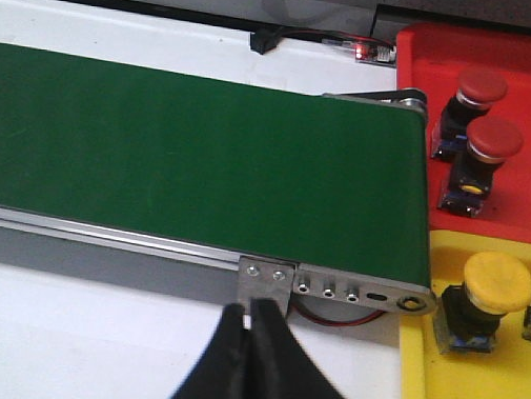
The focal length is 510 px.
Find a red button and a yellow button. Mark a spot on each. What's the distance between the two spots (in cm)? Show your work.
Red button: pixel (481, 84), depth ≈ 39.5 cm
Yellow button: pixel (498, 282), depth ≈ 28.6 cm
Gap across the image ≈ 13.9 cm
Depth gap = 39.5 − 28.6 = 10.9 cm
Total distance = √(gap across the image² + depth gap²) = √(13.9² + 10.9²) = 17.7 cm
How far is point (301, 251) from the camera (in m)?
0.30
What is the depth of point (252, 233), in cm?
31.2
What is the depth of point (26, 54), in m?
0.40
